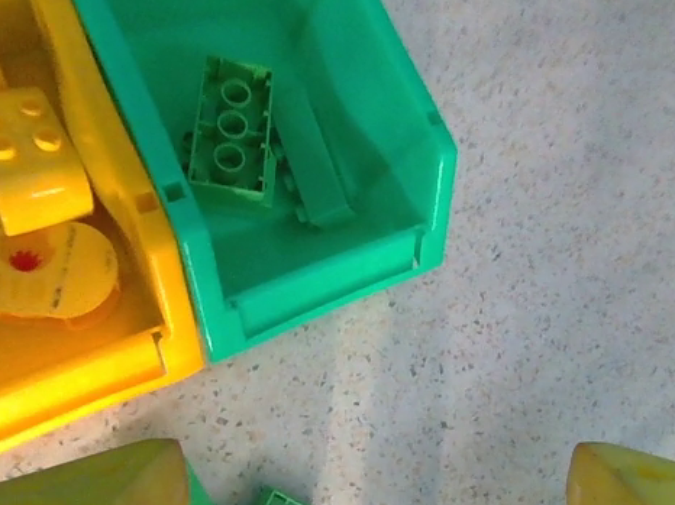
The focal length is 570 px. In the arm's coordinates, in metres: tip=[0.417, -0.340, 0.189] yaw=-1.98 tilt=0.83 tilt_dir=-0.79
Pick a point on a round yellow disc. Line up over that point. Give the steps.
Round yellow disc: pixel (21, 264)
Where the gripper would land: (229, 445)
Offset right in the picture ≈ -0.087 m
Offset up in the picture ≈ 0.065 m
Picture right, in the arm's axes = (cos(yaw), sin(yaw)) = (cos(-1.98), sin(-1.98)) = (-0.398, -0.917)
Picture up, in the arm's axes = (-sin(yaw), cos(yaw)) = (0.917, -0.398)
Move = offset right × picture right + offset up × picture up = -0.087 × (-0.398, -0.917) + 0.065 × (0.917, -0.398) = (0.094, 0.054) m
Target = tip + move = (0.417, -0.340) + (0.094, 0.054) = (0.511, -0.286) m
Distance to move = √(0.094² + 0.054²) = 0.108 m
Already lined up (within 0.02 m)? 0.108 ≥ 0.02, so no
